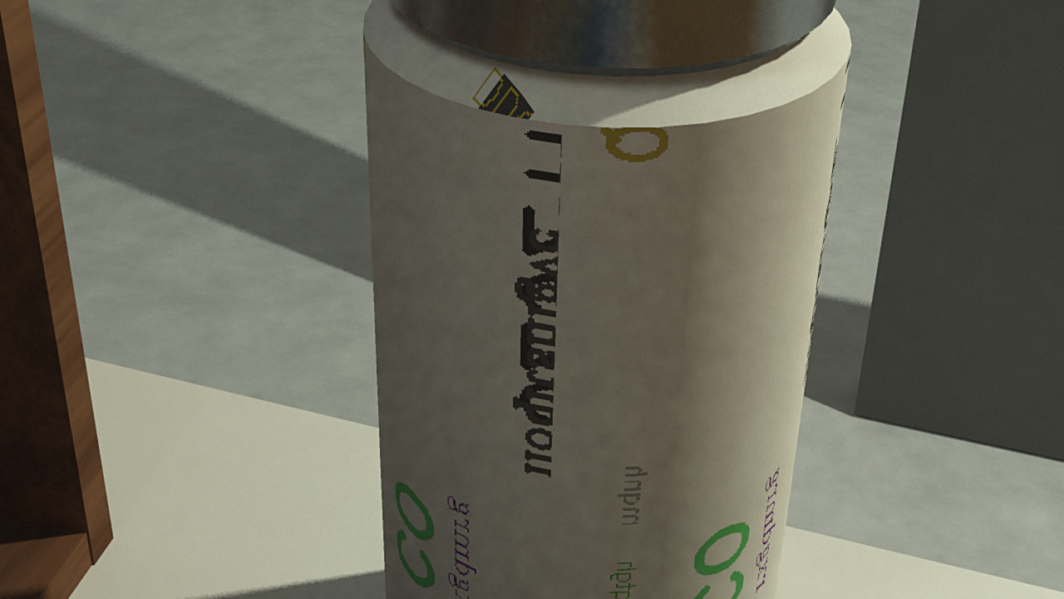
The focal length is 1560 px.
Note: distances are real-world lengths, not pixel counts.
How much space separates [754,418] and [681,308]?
2.9cm

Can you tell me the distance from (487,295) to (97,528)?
142mm

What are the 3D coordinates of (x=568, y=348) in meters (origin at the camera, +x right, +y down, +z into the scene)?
(0.005, 0.007, 0.220)

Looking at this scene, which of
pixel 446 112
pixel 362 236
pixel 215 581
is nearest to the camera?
pixel 446 112

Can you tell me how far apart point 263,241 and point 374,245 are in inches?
69.19

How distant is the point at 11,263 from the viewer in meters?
0.288

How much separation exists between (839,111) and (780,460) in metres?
0.059

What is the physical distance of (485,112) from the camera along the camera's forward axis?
205 millimetres

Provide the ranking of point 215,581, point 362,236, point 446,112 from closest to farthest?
1. point 446,112
2. point 215,581
3. point 362,236

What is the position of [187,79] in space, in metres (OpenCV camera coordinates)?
(-0.527, -0.336, 2.385)

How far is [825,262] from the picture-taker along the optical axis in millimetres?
1954

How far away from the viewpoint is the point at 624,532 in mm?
238

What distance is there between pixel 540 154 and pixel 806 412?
151.3cm

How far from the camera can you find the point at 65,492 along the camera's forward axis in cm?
31.5

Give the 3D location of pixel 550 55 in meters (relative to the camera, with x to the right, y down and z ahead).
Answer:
(0.002, -0.031, 0.201)

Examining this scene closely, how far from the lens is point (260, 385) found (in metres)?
1.704

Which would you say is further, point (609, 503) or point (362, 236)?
point (362, 236)

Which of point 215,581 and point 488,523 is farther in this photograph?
point 215,581

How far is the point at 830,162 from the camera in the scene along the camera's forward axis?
229 millimetres

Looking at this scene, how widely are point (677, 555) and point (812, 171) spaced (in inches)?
2.53

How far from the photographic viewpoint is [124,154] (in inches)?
85.35

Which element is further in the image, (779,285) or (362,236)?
(362,236)

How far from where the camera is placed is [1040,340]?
155.5 cm
